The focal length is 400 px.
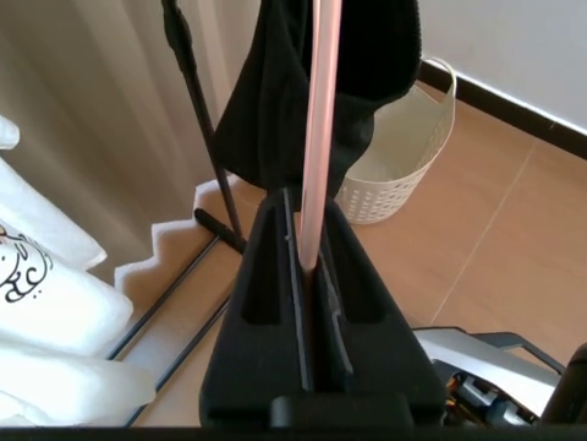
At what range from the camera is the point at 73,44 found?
0.65 metres

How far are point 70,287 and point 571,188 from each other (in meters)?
1.47

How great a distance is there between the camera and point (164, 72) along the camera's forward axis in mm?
897

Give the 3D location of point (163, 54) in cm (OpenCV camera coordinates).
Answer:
(-28.6, -36.5, 85.5)

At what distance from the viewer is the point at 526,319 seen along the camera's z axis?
1.14 m

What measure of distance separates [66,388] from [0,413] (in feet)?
0.45

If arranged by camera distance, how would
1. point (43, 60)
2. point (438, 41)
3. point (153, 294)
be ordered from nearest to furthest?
point (43, 60)
point (153, 294)
point (438, 41)

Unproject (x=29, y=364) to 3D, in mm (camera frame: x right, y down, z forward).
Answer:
(-293, 160, 421)

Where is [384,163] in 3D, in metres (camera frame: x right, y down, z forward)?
(0.304, -0.190, 1.347)

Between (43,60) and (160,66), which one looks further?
(160,66)

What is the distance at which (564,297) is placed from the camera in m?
1.17

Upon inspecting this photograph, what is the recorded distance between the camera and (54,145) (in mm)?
703

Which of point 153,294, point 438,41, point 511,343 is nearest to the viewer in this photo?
point 511,343

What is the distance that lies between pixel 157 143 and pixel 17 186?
0.40m

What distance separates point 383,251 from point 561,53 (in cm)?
76.7

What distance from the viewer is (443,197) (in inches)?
52.36

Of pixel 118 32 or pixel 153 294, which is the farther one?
pixel 153 294

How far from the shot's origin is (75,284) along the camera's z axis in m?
0.64

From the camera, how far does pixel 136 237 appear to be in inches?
42.56

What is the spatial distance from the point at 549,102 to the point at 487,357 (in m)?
0.93

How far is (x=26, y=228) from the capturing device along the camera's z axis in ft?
2.06

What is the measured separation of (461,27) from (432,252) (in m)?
0.74
